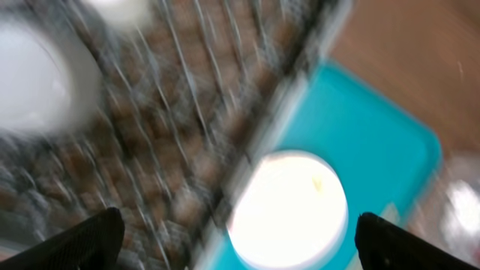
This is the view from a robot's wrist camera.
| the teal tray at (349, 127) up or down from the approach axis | down |
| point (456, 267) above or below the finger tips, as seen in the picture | below |
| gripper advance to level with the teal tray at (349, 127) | 28.1 centimeters |
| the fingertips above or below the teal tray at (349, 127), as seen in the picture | below |
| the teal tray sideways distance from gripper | right 17.2 centimeters |
